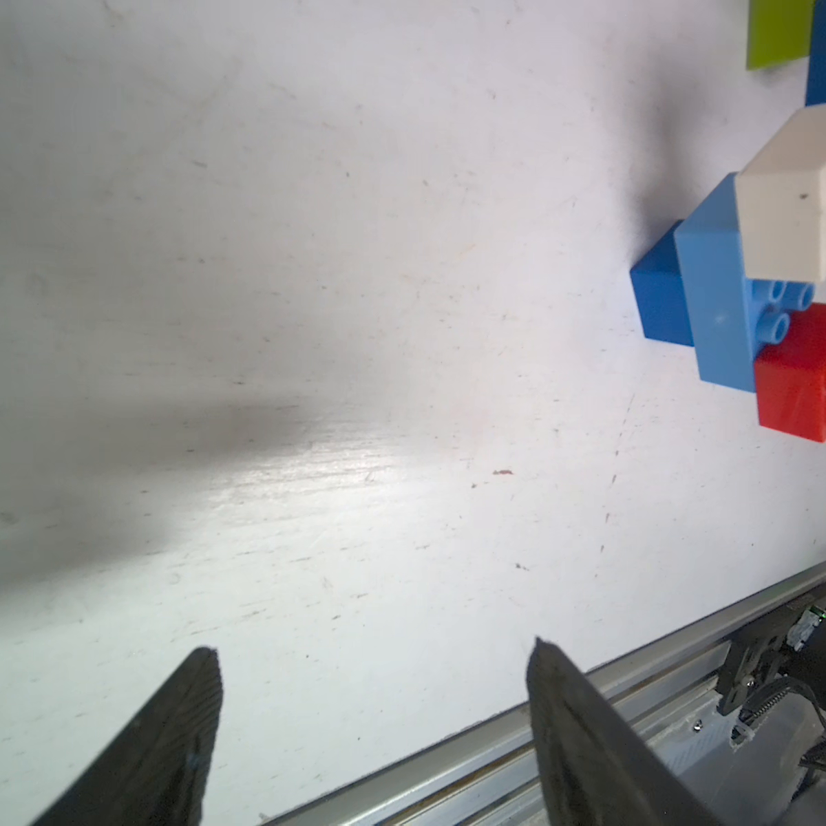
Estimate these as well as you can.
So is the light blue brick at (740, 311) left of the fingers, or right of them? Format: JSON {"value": "right"}
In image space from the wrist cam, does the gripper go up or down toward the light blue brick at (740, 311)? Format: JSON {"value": "up"}
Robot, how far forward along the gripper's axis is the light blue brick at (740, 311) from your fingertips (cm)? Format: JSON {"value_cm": 8.1}
